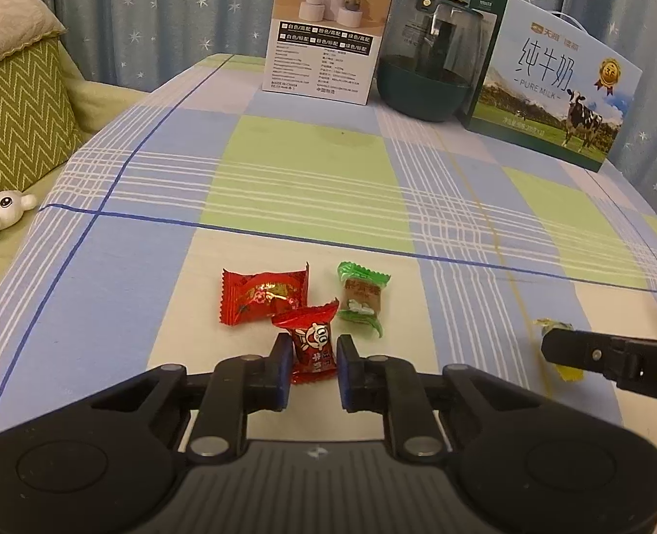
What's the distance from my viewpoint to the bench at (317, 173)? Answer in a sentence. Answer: The camera is 0.294 m from the bench at (317, 173).
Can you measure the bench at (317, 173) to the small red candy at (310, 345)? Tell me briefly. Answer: About 0.179 m.
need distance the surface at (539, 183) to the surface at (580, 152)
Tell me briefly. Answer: 0.183 m
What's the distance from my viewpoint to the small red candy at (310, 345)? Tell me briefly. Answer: Maybe 0.153 m.
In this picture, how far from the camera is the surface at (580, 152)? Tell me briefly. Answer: Looks like 0.458 m.
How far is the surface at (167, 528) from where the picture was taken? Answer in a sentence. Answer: I'd estimate 0.039 m.
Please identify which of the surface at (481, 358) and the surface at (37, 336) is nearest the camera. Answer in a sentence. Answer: Pretty sure it's the surface at (37, 336).
